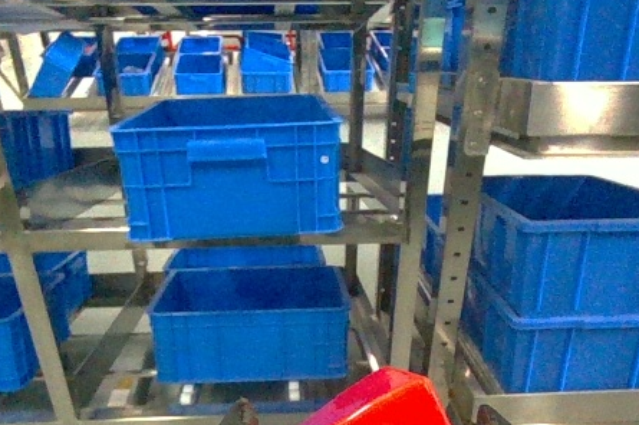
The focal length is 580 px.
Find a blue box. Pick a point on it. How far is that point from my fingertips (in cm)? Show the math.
Where the fingertips would meet: at (363, 422), depth: about 10.1 cm
Blue box: at (216, 168), depth: about 81.1 cm
Forward = object depth - fingertip depth = 81.1 - 10.1 = 71.0 cm
Right of the fingertips: about -14.4 cm
Down from the fingertips: about -19.6 cm
Distance = sqrt(forward^2 + right^2 + down^2) = sqrt(71.0^2 + (-14.4)^2 + (-19.6)^2) = 75.1 cm
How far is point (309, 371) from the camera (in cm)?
127.2
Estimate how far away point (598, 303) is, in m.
1.015
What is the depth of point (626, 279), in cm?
99.8
